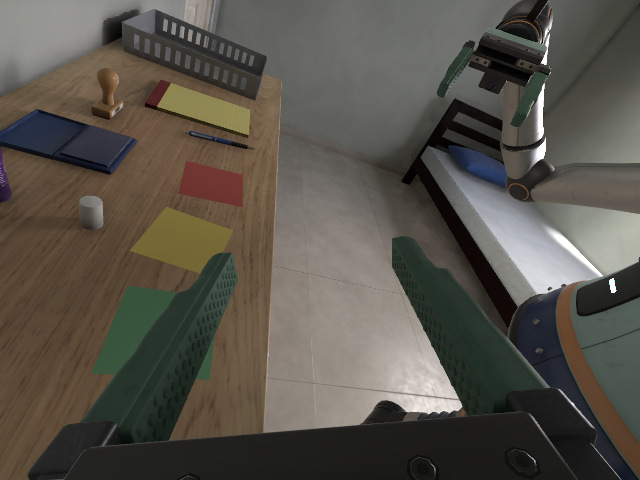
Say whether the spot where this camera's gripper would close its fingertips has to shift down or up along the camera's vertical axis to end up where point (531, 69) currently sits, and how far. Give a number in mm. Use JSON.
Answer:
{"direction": "up", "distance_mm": 230}

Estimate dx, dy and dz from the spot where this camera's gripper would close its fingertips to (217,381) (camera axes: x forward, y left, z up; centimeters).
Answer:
(15.3, 9.8, -13.0)

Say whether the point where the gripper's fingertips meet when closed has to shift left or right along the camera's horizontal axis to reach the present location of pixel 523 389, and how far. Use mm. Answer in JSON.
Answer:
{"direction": "right", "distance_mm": 49}

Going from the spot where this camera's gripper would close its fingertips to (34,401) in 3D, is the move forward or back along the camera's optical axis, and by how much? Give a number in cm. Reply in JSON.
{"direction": "forward", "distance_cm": 8.8}

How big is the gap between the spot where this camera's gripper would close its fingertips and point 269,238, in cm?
34.8

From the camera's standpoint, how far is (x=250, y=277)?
1.427ft

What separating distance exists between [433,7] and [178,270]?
2.878m

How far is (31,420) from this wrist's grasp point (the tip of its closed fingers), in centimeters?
26.5

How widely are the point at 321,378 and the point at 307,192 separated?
4.565ft

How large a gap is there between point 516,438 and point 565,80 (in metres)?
3.792

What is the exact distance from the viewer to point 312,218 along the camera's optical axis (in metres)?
2.150

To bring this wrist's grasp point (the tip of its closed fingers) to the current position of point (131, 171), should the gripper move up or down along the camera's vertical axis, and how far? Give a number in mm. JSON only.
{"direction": "up", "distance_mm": 115}

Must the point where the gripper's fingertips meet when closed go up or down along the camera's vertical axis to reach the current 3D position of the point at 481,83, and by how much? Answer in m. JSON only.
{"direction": "up", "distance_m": 0.233}

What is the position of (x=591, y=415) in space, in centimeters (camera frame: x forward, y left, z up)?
(25.8, -21.7, -14.0)

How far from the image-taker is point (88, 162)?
46.3cm

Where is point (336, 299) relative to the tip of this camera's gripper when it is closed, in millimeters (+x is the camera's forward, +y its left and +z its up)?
(1523, -90, -301)

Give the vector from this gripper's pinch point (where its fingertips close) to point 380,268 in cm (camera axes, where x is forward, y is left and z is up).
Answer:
(187.0, -38.5, -17.0)

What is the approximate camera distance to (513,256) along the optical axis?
74.52 inches

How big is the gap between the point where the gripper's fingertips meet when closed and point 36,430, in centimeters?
26.1

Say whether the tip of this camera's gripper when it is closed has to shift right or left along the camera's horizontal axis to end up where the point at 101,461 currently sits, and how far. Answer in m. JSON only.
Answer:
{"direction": "left", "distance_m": 0.034}
